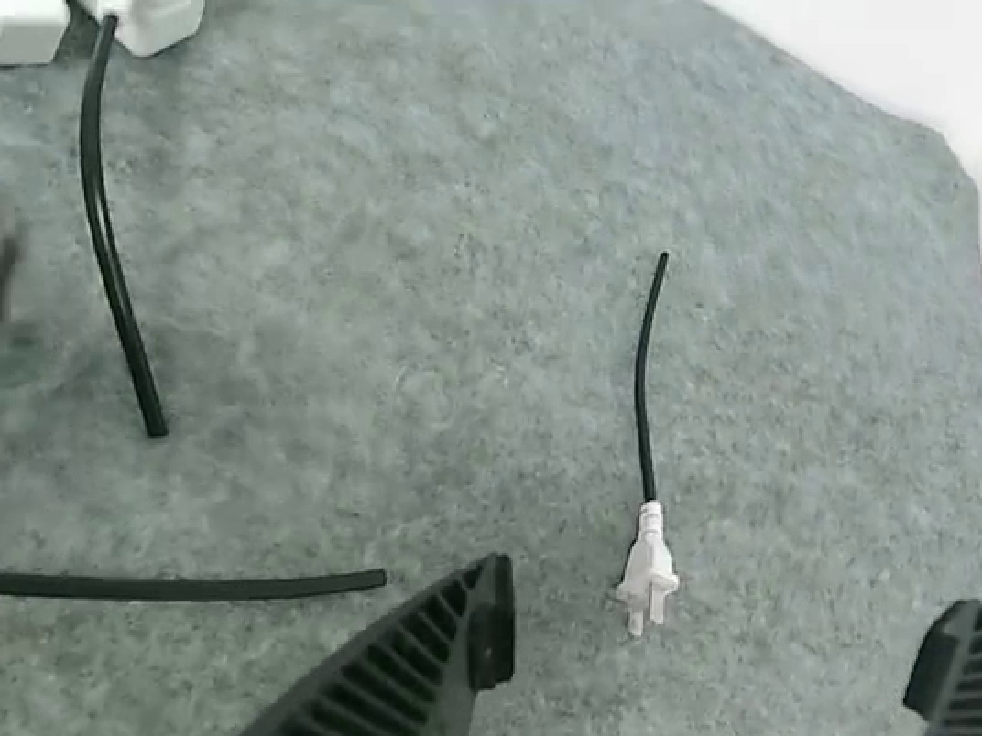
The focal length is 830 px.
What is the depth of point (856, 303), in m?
0.462
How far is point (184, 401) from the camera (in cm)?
25.3
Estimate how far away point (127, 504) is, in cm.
23.6
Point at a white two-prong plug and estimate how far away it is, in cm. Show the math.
Pixel: (651, 577)
Edge pixels: (628, 563), (679, 578)
Apparent size = √((679 - 628)² + (578 - 563)²) = 53 px
Physical size ≈ 2.0 cm
Distance = focal length · physical size / apparent size = 830 · 2.0 / 53 = 31.3 cm
